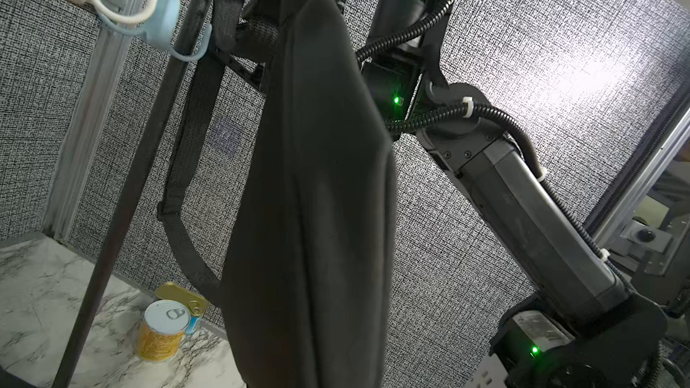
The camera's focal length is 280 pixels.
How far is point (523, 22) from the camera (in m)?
0.510
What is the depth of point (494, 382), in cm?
7.5
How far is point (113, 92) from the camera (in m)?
0.579
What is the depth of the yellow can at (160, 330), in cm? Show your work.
Actual span ≈ 6.8 cm
Opposite edges: (141, 324), (182, 337)
Span in the image = √((182 - 141)² + (337 - 324)²) = 43 px
Distance = focal length · actual span / span in the image = 280 · 6.8 / 43 = 44.3 cm
